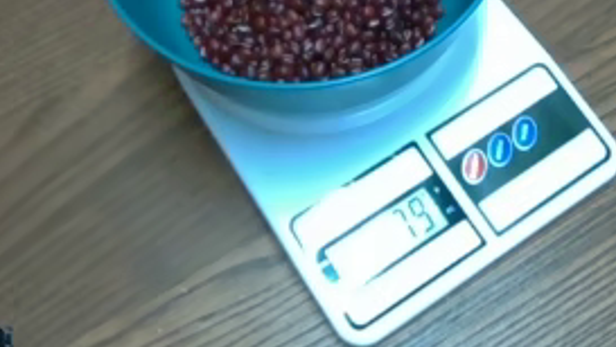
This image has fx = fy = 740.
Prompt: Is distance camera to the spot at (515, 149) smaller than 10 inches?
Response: No

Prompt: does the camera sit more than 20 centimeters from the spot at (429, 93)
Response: Yes

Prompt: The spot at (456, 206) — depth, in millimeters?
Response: 323 millimeters

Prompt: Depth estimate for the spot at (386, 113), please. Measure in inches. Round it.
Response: 13 inches

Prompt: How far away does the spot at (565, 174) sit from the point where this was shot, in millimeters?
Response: 325 millimeters

